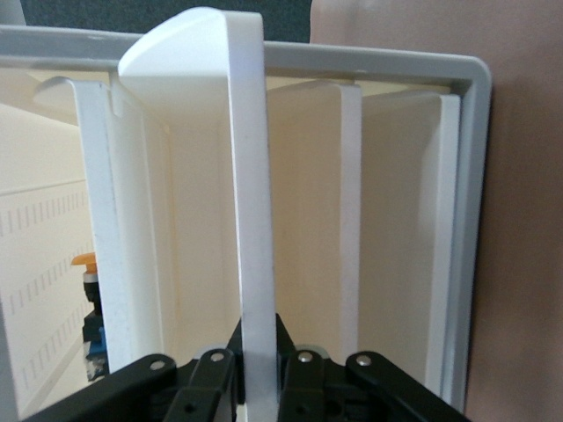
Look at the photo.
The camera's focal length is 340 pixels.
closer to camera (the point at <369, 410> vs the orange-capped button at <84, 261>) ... The point at <369, 410>.
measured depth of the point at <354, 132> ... 8 in.
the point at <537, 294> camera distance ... 7 in.
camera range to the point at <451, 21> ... 9 in.
